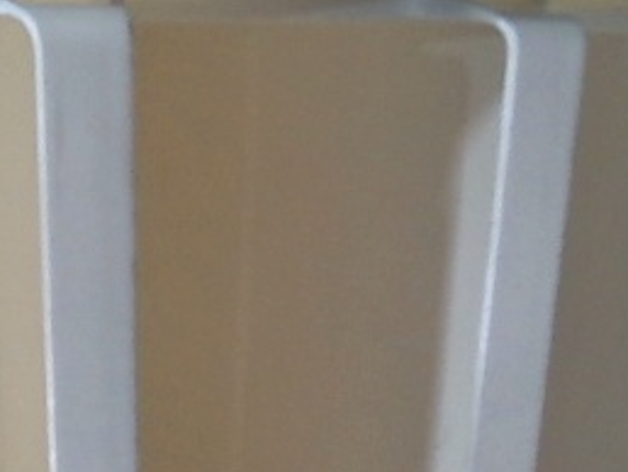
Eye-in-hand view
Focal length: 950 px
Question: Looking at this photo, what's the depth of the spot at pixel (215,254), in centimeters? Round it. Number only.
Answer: 17

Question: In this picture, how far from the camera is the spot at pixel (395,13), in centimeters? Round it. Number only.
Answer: 14

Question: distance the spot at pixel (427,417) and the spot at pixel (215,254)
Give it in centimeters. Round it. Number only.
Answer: 5

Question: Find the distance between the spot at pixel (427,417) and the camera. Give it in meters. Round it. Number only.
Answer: 0.17

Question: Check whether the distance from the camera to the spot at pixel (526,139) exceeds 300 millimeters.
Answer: No

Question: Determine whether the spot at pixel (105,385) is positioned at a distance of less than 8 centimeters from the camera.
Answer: No

